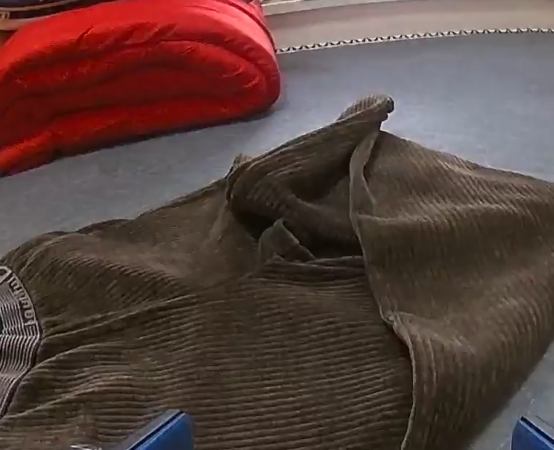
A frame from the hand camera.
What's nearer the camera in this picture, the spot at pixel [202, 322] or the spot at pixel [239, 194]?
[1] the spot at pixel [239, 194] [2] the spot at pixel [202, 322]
2
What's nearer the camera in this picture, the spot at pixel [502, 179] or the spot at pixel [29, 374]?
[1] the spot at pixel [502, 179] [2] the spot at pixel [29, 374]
2
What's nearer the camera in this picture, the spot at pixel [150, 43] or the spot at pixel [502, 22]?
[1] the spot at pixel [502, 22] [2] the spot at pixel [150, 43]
2
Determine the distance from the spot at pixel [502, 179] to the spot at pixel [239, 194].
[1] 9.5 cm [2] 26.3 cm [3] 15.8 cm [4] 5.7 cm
2
